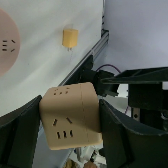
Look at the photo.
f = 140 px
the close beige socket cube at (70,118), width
5.4 cm
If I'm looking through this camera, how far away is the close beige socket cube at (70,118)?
12.9 cm
